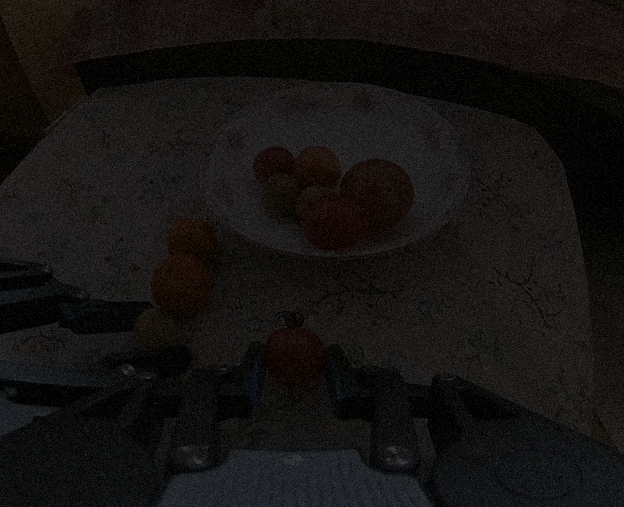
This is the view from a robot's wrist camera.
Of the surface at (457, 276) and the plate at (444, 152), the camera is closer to the surface at (457, 276).
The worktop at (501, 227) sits 8.6 inches from the camera.
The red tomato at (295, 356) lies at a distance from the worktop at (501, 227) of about 6.8 inches.
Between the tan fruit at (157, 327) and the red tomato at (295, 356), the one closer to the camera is the red tomato.
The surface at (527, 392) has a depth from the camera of 6.0 inches.
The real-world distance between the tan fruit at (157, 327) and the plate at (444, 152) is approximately 8.5 inches.
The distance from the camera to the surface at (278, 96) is 10.8 inches.
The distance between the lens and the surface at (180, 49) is 13.6 inches.
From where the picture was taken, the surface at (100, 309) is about 6.1 inches away.
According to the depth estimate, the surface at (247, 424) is 6.2 inches from the camera.
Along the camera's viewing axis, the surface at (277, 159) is 8.9 inches out.
